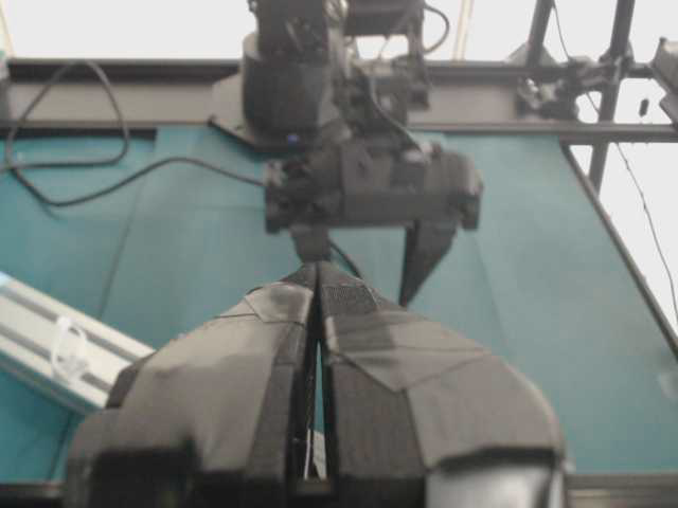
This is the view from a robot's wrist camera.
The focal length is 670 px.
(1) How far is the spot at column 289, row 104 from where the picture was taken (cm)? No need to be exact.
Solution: ~73 cm.
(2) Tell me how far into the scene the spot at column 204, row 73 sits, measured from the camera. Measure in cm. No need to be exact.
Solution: ~87 cm.
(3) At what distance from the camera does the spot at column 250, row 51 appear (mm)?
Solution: ~724 mm.
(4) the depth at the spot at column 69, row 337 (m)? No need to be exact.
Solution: ~0.48 m.
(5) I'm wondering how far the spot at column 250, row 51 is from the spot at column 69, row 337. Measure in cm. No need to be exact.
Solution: ~38 cm.
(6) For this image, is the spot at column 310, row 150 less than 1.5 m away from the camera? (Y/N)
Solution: Y.
